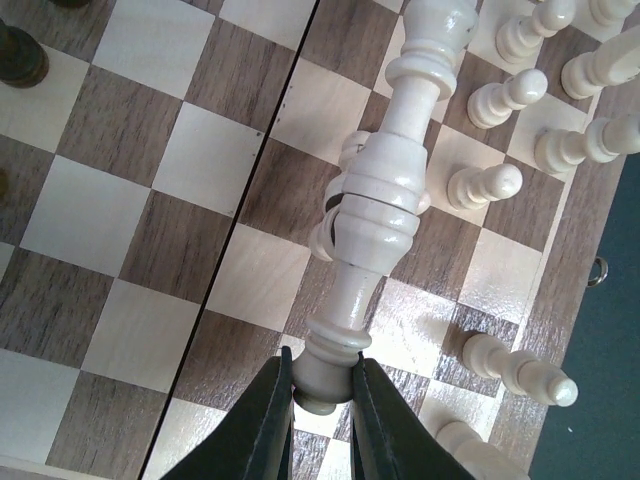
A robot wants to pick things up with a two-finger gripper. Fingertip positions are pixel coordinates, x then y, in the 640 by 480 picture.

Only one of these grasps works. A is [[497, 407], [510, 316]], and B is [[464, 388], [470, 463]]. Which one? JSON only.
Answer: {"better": "A", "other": "finger_hits_object"}

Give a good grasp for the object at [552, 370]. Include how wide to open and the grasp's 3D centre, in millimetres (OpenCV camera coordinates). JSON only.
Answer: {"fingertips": [[425, 352], [559, 364]], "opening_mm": 55, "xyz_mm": [62, 42, 140]}

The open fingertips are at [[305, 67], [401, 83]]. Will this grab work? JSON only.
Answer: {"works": false, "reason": "misses"}

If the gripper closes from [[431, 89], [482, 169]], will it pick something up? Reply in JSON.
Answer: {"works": false, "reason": "misses"}

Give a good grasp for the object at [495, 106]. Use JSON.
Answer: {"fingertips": [[471, 60], [511, 150]]}

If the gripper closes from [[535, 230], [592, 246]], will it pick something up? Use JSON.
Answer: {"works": false, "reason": "misses"}

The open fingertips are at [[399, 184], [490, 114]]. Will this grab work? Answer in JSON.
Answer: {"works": false, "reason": "slips"}

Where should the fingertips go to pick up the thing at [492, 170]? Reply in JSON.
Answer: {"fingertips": [[465, 146], [473, 230]]}

